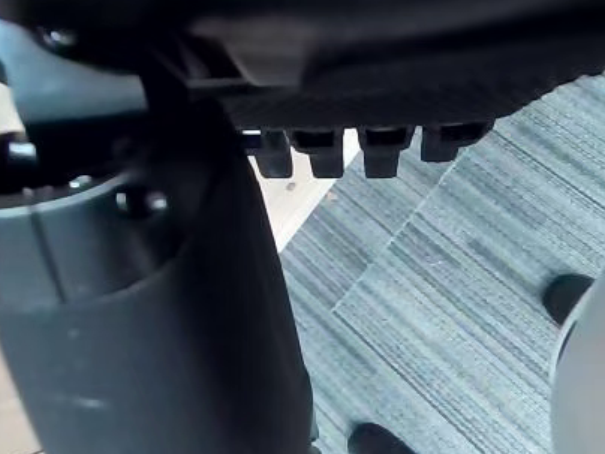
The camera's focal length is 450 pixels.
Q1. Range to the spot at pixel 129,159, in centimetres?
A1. 5.2

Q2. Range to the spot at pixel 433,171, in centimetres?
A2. 59.2

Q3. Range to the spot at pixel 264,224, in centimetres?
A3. 7.3

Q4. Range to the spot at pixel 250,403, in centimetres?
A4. 6.6

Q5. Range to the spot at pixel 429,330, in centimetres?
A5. 58.1

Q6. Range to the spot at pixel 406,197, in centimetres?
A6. 60.4

